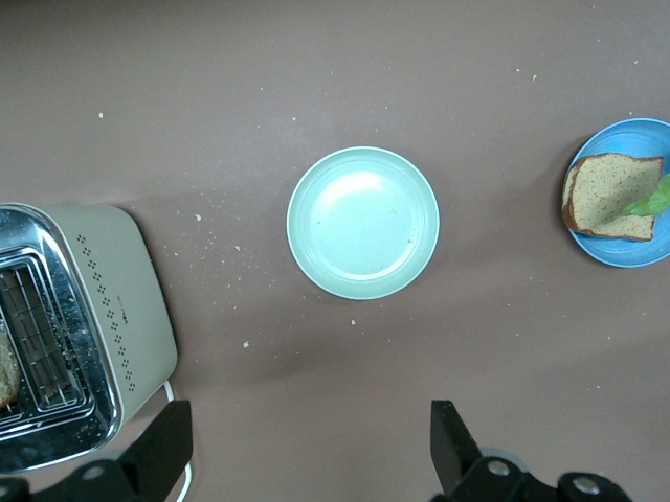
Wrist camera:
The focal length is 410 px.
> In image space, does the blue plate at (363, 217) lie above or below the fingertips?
Above
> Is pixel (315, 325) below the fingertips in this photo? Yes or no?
No
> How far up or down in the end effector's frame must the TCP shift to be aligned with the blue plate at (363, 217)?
Up 8.0 cm
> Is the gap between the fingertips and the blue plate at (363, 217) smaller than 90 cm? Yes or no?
Yes
